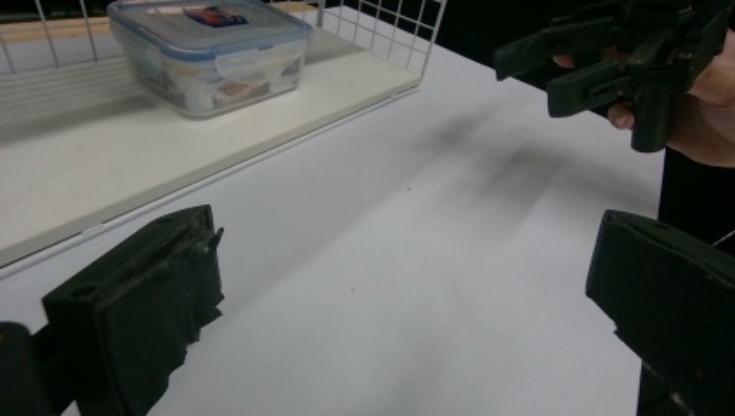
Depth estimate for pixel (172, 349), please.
Around 70 millimetres.

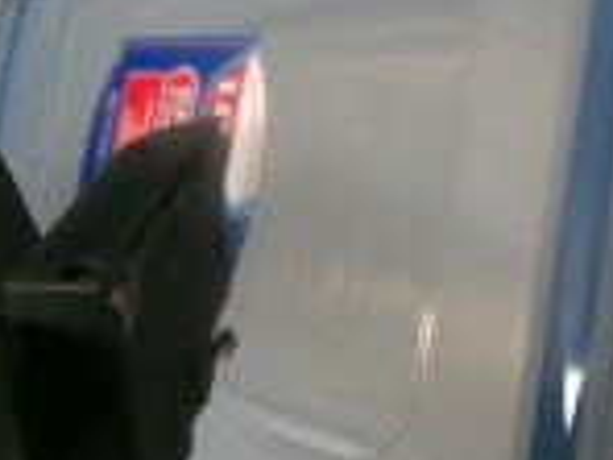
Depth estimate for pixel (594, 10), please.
Around 68 millimetres.

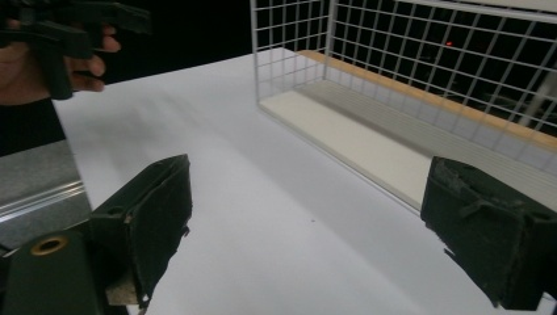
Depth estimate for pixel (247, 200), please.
Around 306 millimetres.

